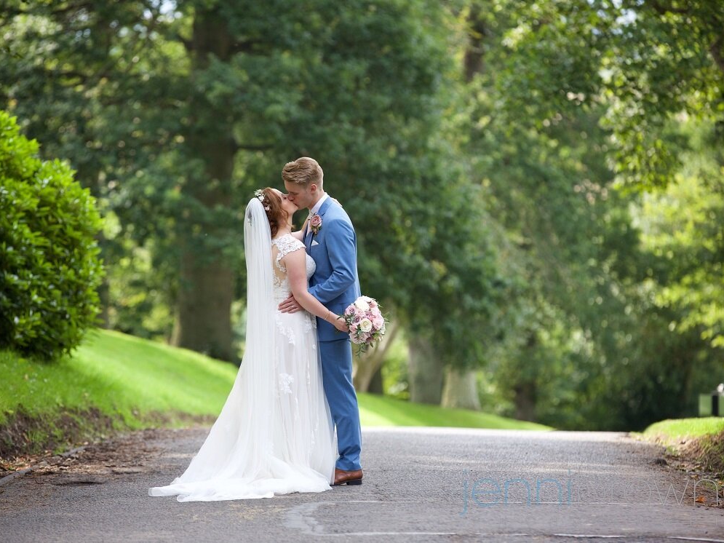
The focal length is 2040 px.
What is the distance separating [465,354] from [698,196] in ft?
29.9

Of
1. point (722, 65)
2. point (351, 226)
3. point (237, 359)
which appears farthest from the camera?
point (237, 359)

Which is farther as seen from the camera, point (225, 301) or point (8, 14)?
point (225, 301)

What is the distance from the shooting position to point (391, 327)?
68072mm

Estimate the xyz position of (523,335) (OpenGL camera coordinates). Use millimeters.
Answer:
(4991, -1990, -63166)

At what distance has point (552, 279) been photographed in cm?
6352

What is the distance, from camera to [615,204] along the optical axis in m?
65.8

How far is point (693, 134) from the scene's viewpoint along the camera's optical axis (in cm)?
5786

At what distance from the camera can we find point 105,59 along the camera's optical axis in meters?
45.7

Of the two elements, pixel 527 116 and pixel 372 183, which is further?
pixel 372 183

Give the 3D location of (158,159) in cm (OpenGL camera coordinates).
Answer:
(-442, 243, -4447)

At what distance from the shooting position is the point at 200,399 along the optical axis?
3810 centimetres

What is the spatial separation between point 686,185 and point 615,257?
10651 millimetres

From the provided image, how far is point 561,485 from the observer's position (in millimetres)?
15966

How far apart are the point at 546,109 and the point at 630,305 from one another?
3752 centimetres

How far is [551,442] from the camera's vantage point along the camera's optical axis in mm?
23502

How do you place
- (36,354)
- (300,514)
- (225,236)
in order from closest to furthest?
(300,514), (36,354), (225,236)

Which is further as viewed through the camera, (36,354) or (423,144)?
(423,144)

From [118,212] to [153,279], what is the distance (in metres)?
21.2

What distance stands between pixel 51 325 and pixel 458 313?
29.2 meters

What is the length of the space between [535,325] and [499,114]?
59.9 ft

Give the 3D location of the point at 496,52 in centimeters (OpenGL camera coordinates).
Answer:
(360, 587, -5469)

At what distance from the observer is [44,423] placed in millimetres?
21599
